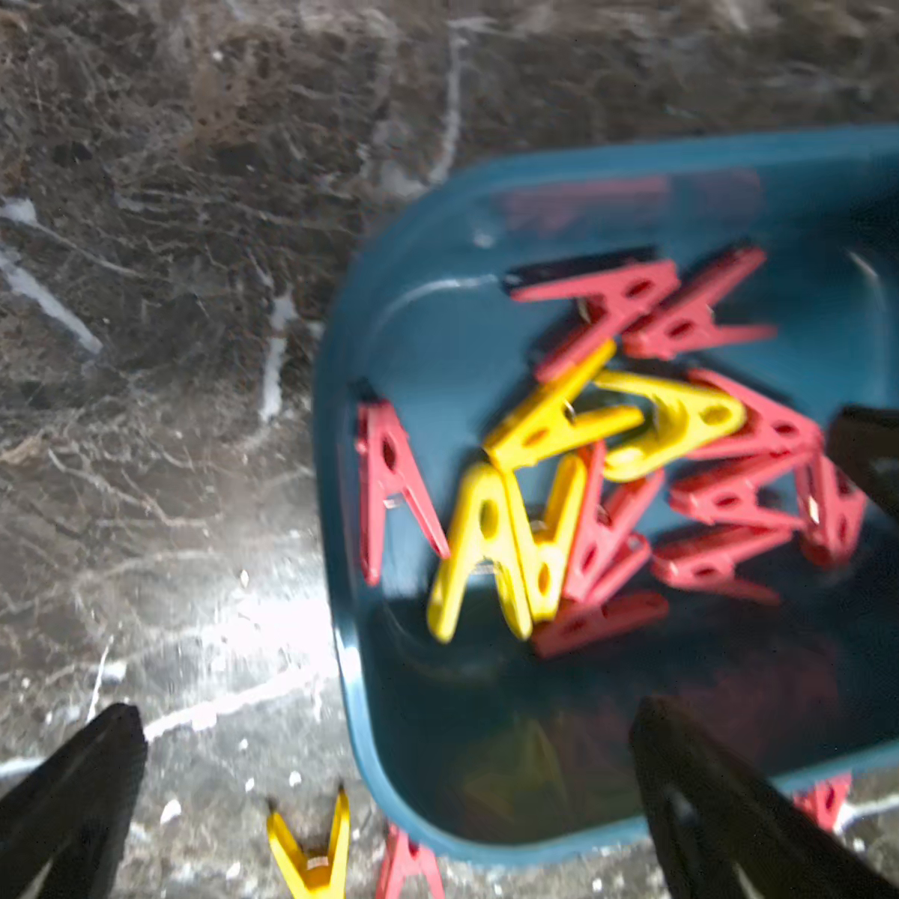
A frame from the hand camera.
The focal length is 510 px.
What's the image-vertical offset of the yellow peg seen at <696, 413> from the gripper's line in the wrist camera in centimeters?
up 1.4
What's the image-vertical offset of the yellow clothespin seen at <312, 872> from the gripper's line in the wrist camera in centimeters?
down 13.5
What's the image-vertical offset of the red clothespin seen at <386, 457> from the gripper's line in the wrist camera in centimeters?
up 0.8
How far should the hand move laterally to line up with the yellow peg seen at <696, 413> in centimeters?
right 11.2
What forward distance along the gripper's axis separates the fingertips from the yellow peg seen at <696, 413> in centimeters?
10.1
